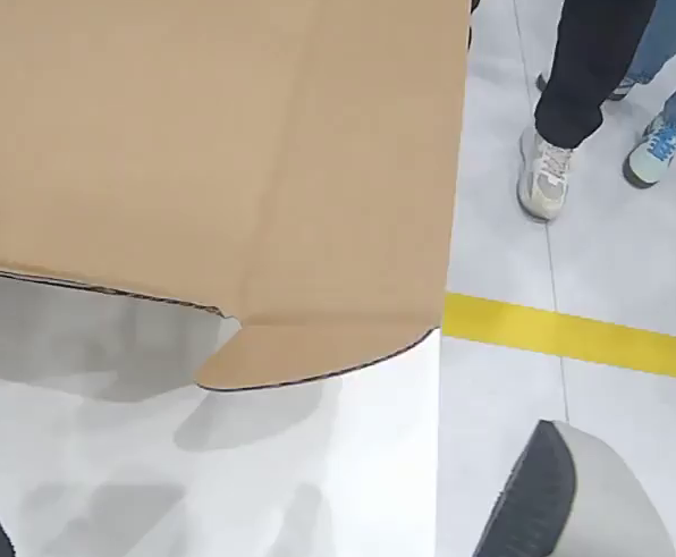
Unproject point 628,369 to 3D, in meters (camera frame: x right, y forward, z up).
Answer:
(0.643, 1.252, -0.208)

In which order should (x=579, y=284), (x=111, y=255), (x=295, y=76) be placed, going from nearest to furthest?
(x=111, y=255) < (x=295, y=76) < (x=579, y=284)

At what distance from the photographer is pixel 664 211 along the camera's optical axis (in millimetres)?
1523

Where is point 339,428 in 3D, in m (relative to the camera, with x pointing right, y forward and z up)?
(0.000, 0.251, -0.072)

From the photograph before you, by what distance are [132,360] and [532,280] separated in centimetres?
118.9

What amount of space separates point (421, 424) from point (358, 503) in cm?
5.1

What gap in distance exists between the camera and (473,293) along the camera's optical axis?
1.26 m

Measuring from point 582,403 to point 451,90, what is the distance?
3.634ft

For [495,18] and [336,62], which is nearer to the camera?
[336,62]

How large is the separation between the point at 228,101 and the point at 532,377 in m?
1.09

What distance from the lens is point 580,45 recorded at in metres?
1.17

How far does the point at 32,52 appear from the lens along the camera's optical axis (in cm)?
23.6

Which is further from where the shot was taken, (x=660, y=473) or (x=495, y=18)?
(x=495, y=18)

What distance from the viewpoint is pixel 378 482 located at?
241 millimetres

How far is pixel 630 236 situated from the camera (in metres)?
1.45

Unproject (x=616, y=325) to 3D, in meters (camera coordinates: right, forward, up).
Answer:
(0.631, 1.307, -0.115)

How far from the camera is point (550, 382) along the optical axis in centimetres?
118.7

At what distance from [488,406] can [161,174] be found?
1.03 meters

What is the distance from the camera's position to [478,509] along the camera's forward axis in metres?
1.00

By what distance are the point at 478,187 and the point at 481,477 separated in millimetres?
691

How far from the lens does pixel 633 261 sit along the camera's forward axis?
1.41m

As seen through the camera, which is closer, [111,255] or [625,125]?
[111,255]

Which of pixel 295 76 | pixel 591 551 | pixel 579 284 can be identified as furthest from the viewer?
pixel 579 284
